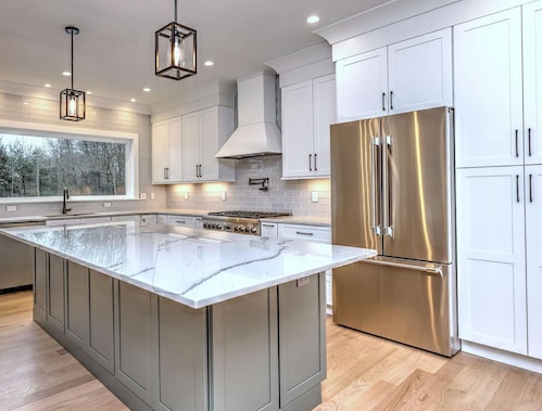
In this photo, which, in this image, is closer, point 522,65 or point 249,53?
point 522,65

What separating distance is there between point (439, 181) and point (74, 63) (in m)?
3.71

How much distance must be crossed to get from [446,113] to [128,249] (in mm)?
2269

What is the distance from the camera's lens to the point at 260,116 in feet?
14.9

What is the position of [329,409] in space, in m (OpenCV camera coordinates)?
(0.31, 1.10, 2.13)

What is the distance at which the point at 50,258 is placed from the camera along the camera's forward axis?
3.06 m

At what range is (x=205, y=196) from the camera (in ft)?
19.2

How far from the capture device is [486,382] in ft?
8.08

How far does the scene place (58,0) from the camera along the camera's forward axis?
8.55 feet

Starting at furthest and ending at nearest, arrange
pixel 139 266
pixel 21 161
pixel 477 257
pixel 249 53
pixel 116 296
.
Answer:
1. pixel 21 161
2. pixel 249 53
3. pixel 477 257
4. pixel 116 296
5. pixel 139 266

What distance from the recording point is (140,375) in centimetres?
201

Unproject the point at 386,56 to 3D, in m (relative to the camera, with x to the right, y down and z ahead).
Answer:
(0.92, -1.20, 3.07)

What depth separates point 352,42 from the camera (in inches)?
128

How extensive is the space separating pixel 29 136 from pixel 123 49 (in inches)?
97.0

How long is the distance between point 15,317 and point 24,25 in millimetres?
2662

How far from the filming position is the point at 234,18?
3073 millimetres

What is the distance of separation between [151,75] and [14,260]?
9.00ft

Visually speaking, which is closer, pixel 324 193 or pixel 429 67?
pixel 429 67

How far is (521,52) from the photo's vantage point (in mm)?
2478

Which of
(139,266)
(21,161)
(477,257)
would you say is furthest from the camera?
(21,161)

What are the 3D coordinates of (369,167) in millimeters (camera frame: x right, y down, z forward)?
(775, -304, 3050)

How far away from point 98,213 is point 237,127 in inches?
96.1

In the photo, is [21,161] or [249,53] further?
[21,161]
